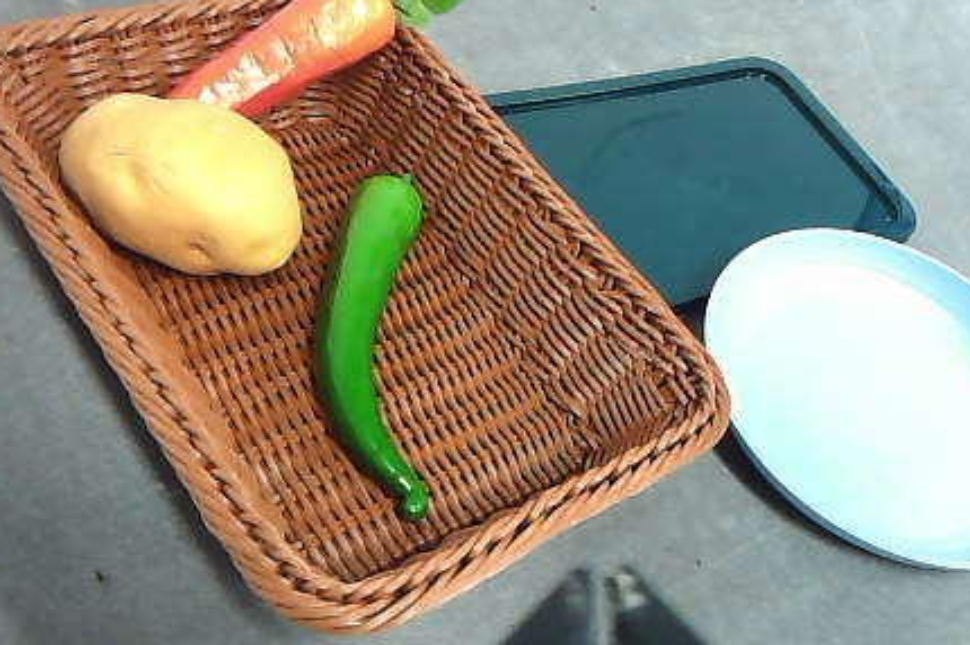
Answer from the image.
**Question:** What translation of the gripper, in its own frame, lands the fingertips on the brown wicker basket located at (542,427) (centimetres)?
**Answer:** 2.6cm to the left; 9.1cm down; 28.1cm forward.

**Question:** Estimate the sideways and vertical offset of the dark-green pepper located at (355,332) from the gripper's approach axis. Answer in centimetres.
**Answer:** 9.7cm to the left; 4.6cm down.

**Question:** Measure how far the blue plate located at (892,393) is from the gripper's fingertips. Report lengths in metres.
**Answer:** 0.413m.

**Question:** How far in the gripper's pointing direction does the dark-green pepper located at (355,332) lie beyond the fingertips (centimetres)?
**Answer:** 27.0cm.

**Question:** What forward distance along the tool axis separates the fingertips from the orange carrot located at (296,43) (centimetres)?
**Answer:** 35.4cm.

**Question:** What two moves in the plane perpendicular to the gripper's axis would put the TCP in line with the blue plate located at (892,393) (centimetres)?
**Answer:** 14.6cm to the right; 11.0cm down.

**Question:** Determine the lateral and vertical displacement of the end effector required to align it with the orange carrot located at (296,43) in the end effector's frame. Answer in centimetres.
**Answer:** 13.2cm to the left; 5.8cm up.

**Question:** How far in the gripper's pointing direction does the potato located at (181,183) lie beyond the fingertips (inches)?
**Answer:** 10.4in.

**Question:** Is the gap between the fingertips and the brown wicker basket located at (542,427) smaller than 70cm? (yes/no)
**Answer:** Yes.

